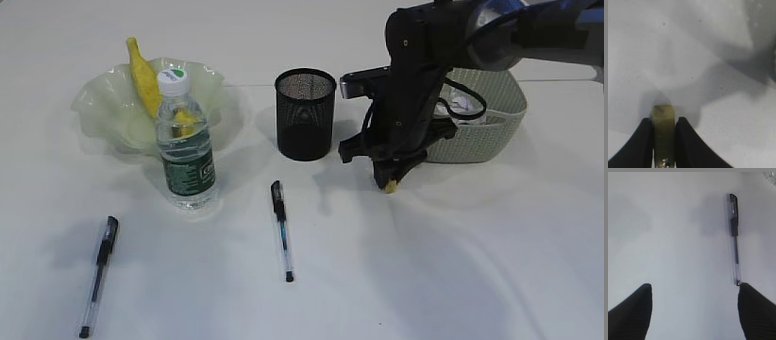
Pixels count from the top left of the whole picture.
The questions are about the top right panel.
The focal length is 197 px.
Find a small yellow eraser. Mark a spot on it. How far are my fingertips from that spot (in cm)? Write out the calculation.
Where the fingertips would meet: at (662, 123), depth: about 12.1 cm
Small yellow eraser: at (663, 134), depth: about 10.7 cm
Ahead = object depth - fingertip depth = 10.7 - 12.1 = -1.4 cm
Right of the fingertips: about 0.1 cm
Down from the fingertips: about 0.3 cm
Distance = sqrt(ahead^2 + right^2 + down^2) = sqrt((-1.4)^2 + 0.1^2 + 0.3^2) = 1.4 cm
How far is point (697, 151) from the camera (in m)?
0.080
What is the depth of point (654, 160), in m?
0.113
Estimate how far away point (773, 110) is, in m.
0.128
